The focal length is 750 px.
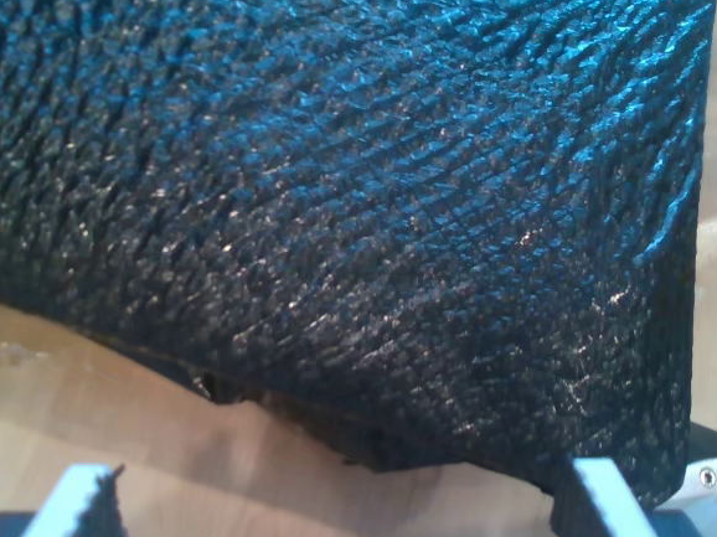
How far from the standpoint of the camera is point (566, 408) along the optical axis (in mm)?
254

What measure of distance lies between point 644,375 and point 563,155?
0.288 feet

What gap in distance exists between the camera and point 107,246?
23.5 centimetres

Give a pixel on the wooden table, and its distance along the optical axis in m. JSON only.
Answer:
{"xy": [269, 469], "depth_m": 0.318}

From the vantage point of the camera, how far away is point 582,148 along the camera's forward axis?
0.300 metres

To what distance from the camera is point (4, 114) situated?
0.789ft

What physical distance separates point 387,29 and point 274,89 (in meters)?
0.057

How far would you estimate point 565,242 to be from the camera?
0.276 m

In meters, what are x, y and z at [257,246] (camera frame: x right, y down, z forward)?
(-0.033, -0.007, 0.245)

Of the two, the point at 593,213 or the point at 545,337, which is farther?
the point at 593,213

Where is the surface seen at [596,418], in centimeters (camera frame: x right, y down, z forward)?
(8.0, 5.1, 25.6)

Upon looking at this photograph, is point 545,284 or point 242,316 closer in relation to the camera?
point 242,316

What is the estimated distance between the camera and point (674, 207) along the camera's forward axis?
0.308m

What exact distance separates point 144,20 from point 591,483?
0.221 meters

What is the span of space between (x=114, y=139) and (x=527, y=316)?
5.87 inches

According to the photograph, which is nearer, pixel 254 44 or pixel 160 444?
pixel 254 44

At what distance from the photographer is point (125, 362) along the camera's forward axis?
1.038 ft

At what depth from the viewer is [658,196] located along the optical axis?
12.05 inches
